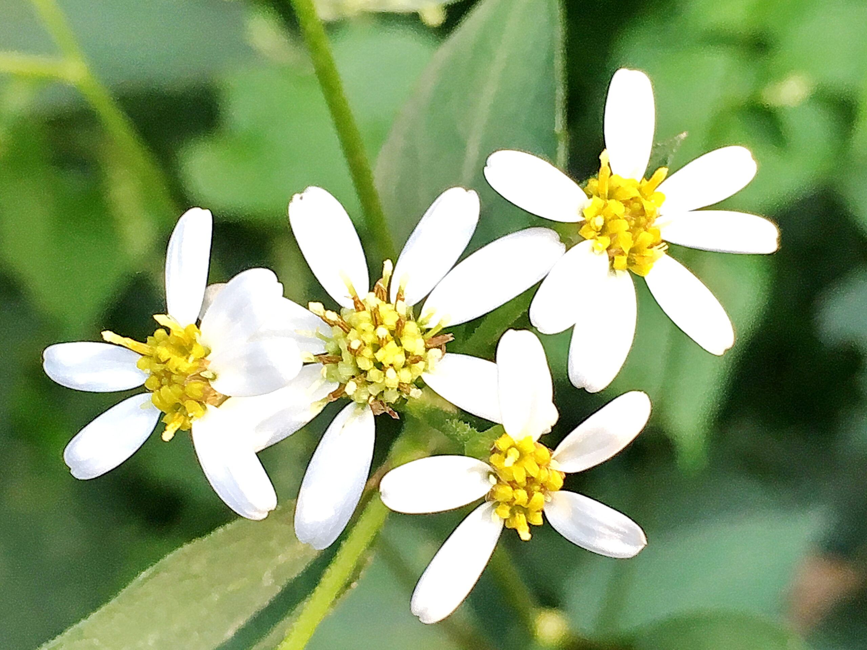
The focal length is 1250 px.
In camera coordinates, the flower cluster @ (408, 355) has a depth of 7.9 cm.
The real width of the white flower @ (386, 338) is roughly 2.3 cm.
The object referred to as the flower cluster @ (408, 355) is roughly 4.6 cm long.
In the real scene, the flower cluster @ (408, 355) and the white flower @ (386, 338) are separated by 0.2 cm, point to point.
